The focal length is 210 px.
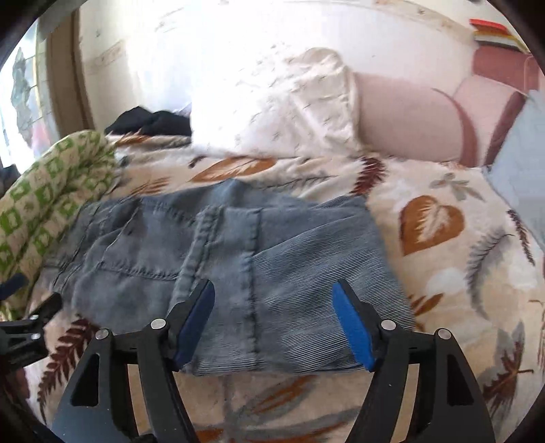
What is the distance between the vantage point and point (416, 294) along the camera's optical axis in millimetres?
164

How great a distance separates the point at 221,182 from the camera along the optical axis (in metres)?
0.296

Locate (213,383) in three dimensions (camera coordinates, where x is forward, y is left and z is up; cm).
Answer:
(11.9, 4.3, -11.5)

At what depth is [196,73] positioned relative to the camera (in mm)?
629

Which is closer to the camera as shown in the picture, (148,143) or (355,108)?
(355,108)

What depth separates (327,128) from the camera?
13.92 inches

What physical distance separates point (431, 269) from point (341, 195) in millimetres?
166

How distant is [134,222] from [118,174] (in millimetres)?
311

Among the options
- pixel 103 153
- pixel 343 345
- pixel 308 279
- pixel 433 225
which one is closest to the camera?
pixel 343 345

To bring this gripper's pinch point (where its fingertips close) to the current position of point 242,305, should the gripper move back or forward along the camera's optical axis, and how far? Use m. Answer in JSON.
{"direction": "forward", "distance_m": 0.028}

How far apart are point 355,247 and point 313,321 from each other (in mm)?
73

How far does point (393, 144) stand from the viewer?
1.378 ft

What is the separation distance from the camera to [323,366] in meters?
0.114

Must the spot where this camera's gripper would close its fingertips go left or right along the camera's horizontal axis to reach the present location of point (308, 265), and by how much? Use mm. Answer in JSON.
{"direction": "right", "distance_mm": 30}

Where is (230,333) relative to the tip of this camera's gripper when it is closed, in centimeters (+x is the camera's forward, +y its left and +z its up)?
(1.0, 3.1, -4.2)

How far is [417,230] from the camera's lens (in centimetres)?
22.9

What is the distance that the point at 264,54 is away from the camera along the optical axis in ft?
1.282

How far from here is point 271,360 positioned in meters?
0.119

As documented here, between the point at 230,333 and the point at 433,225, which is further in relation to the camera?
the point at 433,225

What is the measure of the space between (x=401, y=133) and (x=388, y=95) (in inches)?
4.11

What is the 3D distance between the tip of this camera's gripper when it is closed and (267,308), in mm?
36

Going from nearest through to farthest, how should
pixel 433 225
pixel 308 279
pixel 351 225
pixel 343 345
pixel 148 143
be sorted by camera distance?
pixel 343 345 < pixel 308 279 < pixel 351 225 < pixel 433 225 < pixel 148 143

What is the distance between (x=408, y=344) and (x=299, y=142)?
39.2 cm

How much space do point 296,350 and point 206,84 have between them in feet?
1.814

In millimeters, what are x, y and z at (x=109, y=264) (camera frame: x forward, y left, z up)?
(169, 169, -39)

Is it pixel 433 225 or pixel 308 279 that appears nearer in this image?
pixel 308 279

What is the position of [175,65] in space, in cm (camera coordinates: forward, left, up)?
(60.3, 39.0, 66.8)
